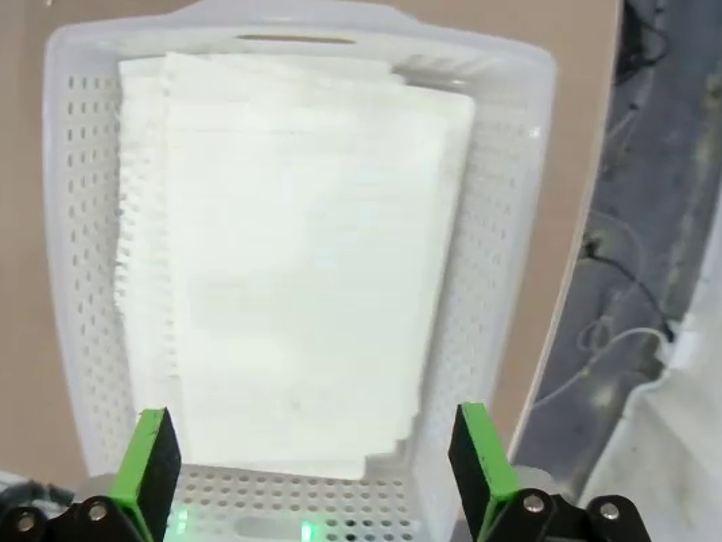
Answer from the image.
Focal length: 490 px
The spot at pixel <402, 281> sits 281 millimeters from the camera.
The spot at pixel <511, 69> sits 199 millimeters from the camera.
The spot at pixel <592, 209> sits 1212 millimeters from the camera.
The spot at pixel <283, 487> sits 308 millimeters from the camera.
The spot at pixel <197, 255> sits 251 millimeters from the camera.
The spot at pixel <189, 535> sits 264 millimeters from the camera.
